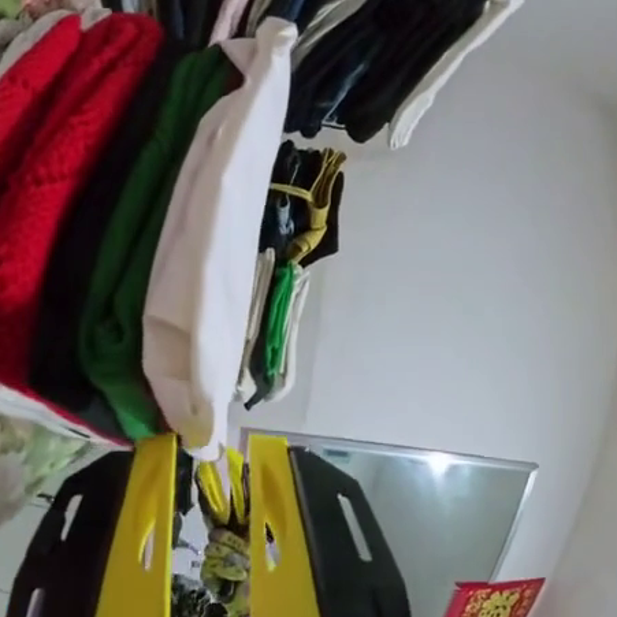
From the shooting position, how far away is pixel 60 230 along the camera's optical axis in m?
0.14

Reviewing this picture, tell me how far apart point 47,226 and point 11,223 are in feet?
0.05

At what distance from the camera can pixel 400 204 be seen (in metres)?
1.73

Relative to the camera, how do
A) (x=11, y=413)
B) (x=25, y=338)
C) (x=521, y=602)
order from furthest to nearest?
(x=521, y=602), (x=11, y=413), (x=25, y=338)

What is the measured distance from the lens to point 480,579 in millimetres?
1636

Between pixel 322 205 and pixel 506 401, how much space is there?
1402 mm

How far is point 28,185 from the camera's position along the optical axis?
0.418 feet

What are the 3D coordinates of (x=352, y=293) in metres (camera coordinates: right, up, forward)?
(0.184, 0.067, 1.663)

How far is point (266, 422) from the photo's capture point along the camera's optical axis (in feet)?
5.15

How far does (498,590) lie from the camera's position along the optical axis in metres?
1.57

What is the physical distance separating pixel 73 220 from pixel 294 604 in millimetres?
161

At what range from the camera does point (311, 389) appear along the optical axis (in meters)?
1.60

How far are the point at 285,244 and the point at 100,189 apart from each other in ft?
2.15

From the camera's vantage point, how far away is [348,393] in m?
1.62

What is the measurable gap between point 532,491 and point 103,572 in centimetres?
218.0

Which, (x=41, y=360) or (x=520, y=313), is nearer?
(x=41, y=360)

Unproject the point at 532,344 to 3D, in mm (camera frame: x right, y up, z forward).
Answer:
(1080, -98, 1737)

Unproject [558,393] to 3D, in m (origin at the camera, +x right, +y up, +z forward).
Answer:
(1.274, -0.320, 1.736)

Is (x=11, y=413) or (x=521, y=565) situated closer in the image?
(x=11, y=413)

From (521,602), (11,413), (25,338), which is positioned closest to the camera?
(25,338)

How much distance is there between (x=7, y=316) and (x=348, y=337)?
5.115 ft

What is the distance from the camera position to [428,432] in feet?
5.38

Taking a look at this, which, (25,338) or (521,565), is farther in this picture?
(521,565)
